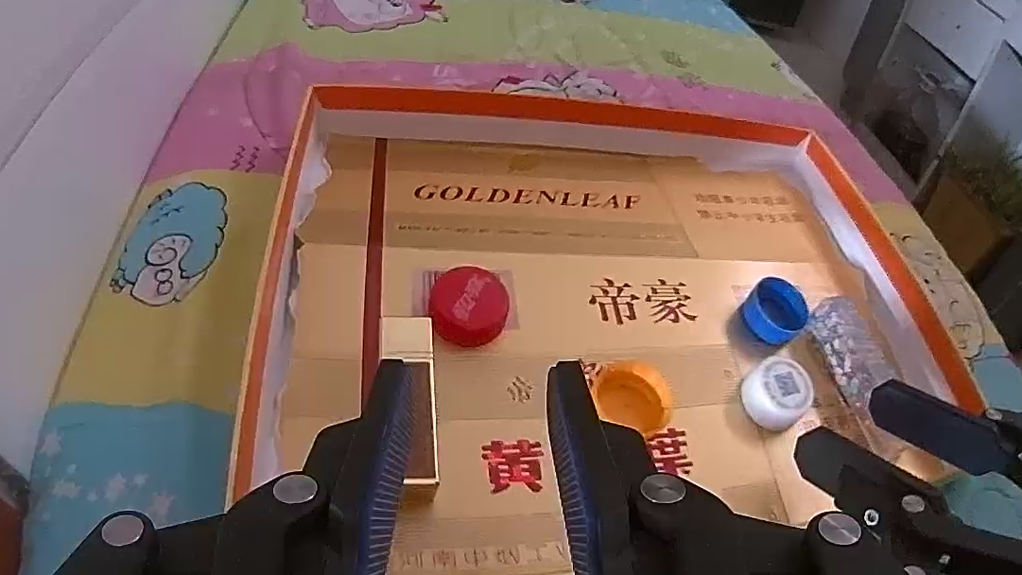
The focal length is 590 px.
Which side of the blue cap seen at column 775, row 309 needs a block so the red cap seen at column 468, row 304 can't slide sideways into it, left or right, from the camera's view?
left
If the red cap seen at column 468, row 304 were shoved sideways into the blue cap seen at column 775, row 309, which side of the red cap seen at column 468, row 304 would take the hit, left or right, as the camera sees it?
right
